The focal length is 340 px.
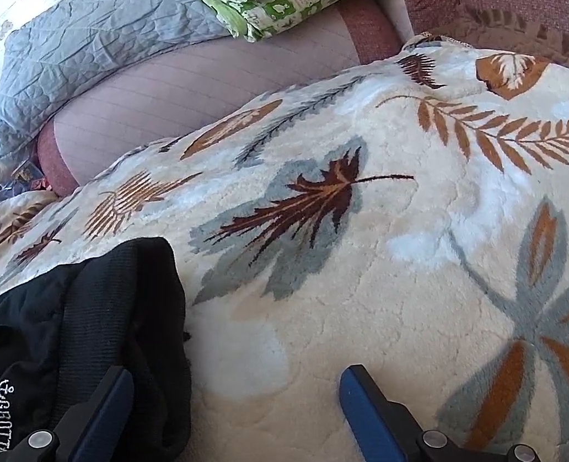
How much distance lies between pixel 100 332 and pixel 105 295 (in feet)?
0.061

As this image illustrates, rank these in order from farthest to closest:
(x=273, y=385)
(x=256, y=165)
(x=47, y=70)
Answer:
(x=47, y=70), (x=256, y=165), (x=273, y=385)

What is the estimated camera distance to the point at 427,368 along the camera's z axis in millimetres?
103

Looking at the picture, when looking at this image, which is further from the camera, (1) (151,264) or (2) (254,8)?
(2) (254,8)

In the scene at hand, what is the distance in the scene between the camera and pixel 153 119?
1.939ft

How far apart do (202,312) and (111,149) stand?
56.7 cm

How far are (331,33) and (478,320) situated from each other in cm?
59.2

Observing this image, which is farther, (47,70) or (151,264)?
(47,70)

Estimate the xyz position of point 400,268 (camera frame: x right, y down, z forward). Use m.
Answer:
(0.053, 0.016, 0.146)

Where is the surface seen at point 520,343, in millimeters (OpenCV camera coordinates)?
(85, 35, 93)

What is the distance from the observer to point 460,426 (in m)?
0.081

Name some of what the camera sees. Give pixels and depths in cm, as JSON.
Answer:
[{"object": "pants", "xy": [64, 341], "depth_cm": 11.8}, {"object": "bare blanket", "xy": [406, 242], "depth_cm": 15.8}]

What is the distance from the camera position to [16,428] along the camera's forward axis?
0.279 feet

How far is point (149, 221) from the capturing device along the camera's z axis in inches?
11.26

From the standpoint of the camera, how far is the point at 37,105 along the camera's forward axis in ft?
1.812

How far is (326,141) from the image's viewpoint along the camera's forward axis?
291mm

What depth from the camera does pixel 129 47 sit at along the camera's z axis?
532 mm

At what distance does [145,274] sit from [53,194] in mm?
684
